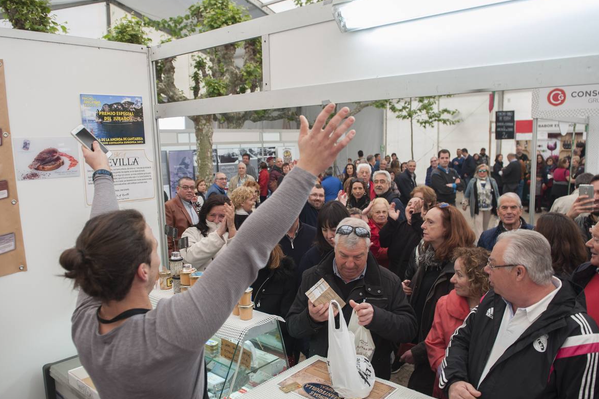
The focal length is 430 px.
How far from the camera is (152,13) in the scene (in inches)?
481

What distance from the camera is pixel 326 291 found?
2.18m

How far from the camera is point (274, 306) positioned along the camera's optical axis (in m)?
3.20

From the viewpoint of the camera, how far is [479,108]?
1920 centimetres

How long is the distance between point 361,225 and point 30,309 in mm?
2425

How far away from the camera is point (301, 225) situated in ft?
13.1

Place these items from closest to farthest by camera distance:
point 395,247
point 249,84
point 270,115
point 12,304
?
point 12,304
point 395,247
point 249,84
point 270,115

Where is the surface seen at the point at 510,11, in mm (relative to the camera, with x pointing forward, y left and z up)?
(2286, -1127, 1000)

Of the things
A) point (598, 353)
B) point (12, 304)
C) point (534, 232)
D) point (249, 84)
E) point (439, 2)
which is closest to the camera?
point (598, 353)

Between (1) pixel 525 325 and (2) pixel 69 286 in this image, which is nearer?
(1) pixel 525 325

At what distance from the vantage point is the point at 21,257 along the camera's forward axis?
9.67ft

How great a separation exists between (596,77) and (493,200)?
717cm

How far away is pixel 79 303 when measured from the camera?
1.38m

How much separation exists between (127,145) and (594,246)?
336cm

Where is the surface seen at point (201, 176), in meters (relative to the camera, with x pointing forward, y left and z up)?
(8.94, 2.04, 0.48)

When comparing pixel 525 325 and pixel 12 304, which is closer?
pixel 525 325

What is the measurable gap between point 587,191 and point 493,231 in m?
0.83

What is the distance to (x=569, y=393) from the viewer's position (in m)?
1.72

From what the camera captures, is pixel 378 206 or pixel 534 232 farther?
pixel 378 206

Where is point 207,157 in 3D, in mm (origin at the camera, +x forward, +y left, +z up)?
(9068, 1963, 891)

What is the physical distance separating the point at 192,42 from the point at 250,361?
251cm

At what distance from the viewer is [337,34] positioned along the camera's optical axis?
2.88 m

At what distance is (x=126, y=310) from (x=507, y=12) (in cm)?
234
